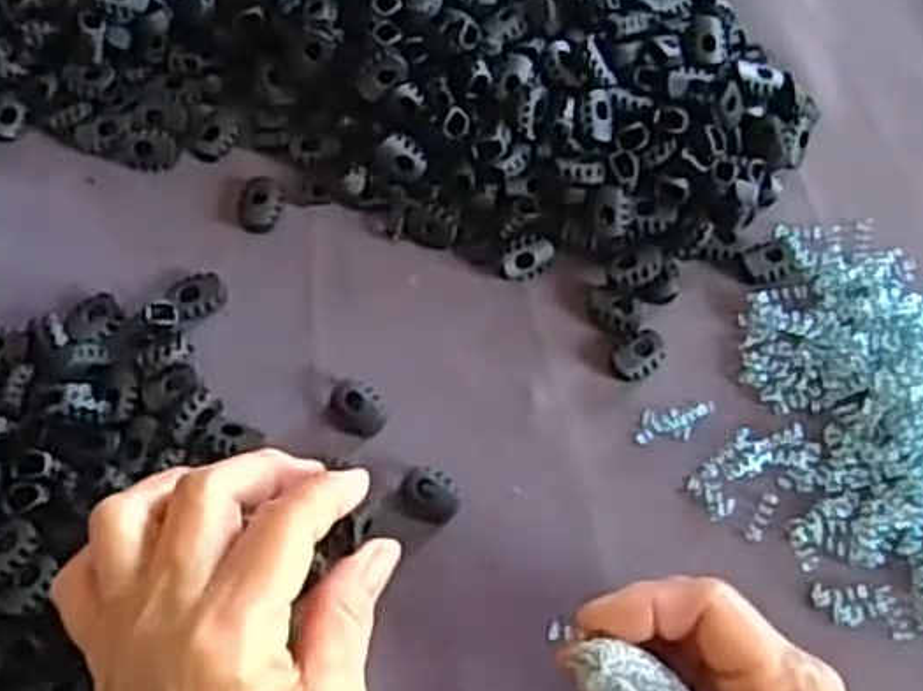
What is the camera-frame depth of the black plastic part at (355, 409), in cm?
41.0
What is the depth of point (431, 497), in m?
0.391
